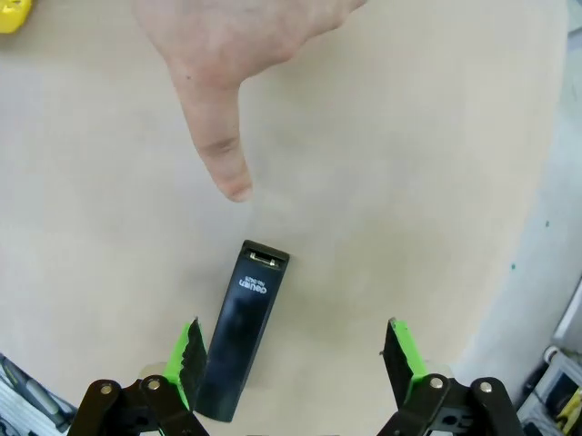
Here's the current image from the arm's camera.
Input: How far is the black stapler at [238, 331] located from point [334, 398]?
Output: 11.6 cm
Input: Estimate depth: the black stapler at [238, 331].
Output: 18.8 cm
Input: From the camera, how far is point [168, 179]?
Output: 21.7 cm
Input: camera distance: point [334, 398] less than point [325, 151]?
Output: No
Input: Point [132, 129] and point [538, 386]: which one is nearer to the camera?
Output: Point [132, 129]
